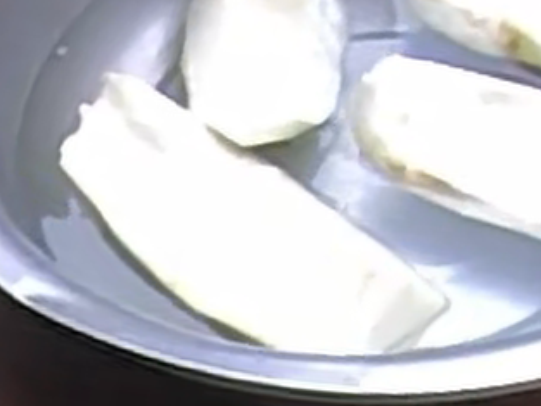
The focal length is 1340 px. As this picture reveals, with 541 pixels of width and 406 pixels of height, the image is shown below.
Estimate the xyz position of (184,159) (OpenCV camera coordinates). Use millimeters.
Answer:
(-32, -16, 506)

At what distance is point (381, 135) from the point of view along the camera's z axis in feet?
1.61

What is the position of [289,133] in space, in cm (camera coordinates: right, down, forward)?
(0.7, -2.5, 49.3)

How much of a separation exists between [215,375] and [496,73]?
0.20 metres

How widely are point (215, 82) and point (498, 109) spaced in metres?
0.12

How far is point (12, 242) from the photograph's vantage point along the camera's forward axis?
412 millimetres

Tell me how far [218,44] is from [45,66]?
0.07 meters

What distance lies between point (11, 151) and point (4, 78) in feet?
0.09

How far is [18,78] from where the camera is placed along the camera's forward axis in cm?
50.1

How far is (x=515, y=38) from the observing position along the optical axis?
0.53 metres

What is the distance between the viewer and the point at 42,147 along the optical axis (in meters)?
0.50

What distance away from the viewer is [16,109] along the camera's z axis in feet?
1.64

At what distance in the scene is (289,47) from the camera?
540 millimetres

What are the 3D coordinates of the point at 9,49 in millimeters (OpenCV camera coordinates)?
(-95, -57, 505)

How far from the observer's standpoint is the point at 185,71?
55.5 centimetres

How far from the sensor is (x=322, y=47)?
53.4 cm

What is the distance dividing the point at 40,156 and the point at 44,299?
11.8 cm
